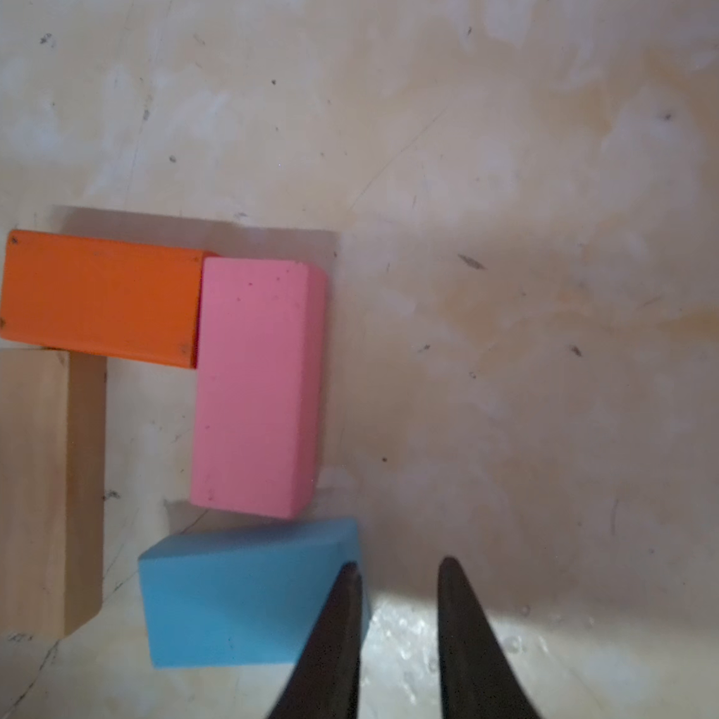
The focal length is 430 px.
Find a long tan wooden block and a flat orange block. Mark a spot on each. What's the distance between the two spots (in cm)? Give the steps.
Long tan wooden block: at (45, 491), depth ≈ 11.9 cm
Flat orange block: at (101, 299), depth ≈ 11.5 cm
Difference in the image plane ≈ 5.3 cm
Depth difference = 11.9 − 11.5 = 0.4 cm
Total distance = √(difference in the image plane² + depth difference²) = √(5.3² + 0.4²) = 5.3 cm
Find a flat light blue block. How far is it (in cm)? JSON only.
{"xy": [234, 601], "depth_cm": 11.0}
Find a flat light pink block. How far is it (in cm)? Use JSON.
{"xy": [255, 388], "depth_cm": 10.8}
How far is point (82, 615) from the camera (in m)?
0.125
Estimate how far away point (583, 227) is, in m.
0.111
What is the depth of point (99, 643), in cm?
13.1
